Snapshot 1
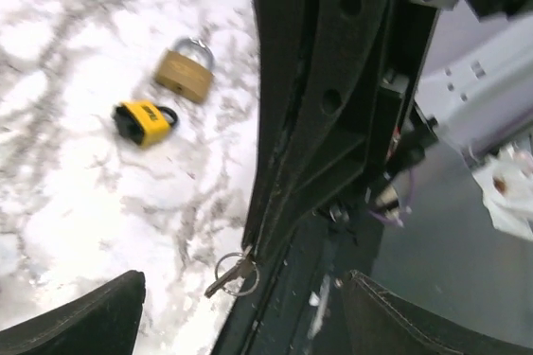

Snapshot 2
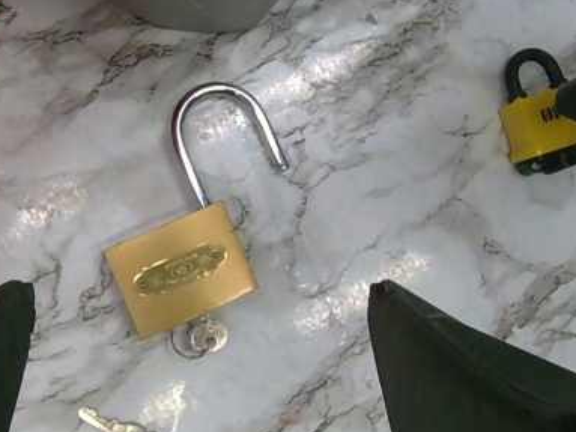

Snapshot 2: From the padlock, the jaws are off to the left as seen in the photo.
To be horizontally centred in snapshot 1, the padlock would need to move right.
